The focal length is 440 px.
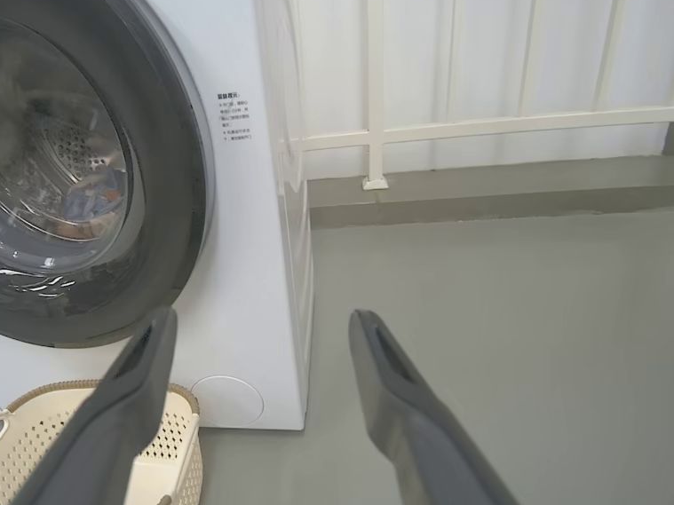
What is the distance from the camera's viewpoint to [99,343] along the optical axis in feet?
1.603

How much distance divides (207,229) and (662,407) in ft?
2.062

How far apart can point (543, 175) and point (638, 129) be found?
0.917ft

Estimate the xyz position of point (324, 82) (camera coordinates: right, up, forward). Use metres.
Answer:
(-0.033, 0.445, 1.160)

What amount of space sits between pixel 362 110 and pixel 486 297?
0.593m

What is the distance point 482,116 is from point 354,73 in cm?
36.9

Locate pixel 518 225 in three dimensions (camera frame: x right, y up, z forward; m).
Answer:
(0.439, 0.066, 1.188)

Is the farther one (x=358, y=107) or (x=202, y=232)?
(x=358, y=107)

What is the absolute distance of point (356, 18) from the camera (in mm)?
1090

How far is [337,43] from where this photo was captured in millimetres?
1115

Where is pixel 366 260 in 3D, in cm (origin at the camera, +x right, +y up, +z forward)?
(6.5, -2.0, 105.9)

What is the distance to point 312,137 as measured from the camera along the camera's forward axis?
47.11 inches

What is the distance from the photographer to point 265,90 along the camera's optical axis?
0.399 metres

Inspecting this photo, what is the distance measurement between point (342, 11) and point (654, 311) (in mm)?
891

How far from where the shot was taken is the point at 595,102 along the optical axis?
4.102ft

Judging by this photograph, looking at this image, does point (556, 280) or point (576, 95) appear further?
point (576, 95)

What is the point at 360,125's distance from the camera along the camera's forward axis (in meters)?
1.221

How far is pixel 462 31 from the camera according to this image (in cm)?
115.4

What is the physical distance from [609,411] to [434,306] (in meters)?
0.310

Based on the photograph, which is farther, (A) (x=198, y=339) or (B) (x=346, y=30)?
(B) (x=346, y=30)

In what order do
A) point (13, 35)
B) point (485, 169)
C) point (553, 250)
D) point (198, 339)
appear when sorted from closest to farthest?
point (13, 35)
point (198, 339)
point (553, 250)
point (485, 169)

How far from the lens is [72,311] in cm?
45.5

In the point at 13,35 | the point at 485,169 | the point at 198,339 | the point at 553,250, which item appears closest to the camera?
the point at 13,35
